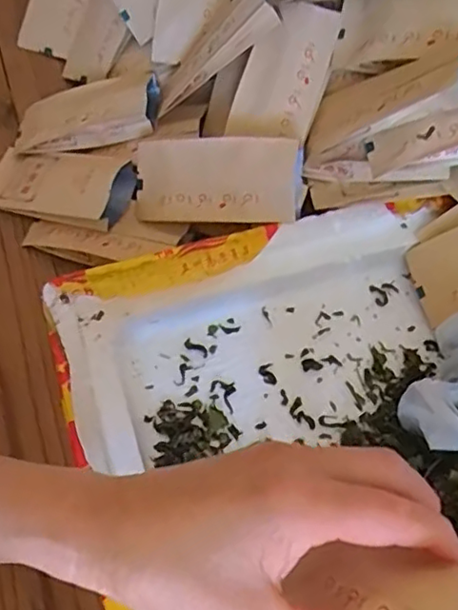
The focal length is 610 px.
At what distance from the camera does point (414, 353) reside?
1.202 ft

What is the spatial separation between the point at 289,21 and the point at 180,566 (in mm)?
328

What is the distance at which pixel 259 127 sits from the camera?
39.4cm

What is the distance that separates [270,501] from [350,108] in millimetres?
252

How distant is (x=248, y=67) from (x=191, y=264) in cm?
14.7

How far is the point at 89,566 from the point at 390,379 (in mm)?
210

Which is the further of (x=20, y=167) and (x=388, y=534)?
(x=20, y=167)

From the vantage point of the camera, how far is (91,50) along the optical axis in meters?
0.472

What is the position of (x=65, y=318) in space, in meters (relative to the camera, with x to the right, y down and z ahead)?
(-0.091, 0.007, 0.336)

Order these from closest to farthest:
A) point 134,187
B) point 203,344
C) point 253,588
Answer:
point 253,588 → point 203,344 → point 134,187

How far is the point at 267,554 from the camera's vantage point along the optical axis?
0.214 metres

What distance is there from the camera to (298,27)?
1.267 feet

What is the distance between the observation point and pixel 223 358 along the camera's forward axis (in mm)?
360

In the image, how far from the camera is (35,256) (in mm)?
412

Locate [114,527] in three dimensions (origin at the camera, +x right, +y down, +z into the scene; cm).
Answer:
(-4.1, 8.0, 21.7)

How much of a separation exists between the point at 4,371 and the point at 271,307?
6.70 inches

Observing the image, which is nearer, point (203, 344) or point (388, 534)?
point (388, 534)

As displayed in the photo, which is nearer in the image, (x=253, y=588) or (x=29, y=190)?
(x=253, y=588)

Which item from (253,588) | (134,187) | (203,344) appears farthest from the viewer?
(134,187)

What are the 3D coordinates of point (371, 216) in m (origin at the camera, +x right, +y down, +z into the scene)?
(0.089, -0.055, 0.381)

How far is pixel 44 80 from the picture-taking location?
18.79 inches

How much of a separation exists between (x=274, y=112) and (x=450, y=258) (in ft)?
0.471

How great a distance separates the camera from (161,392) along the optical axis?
349mm
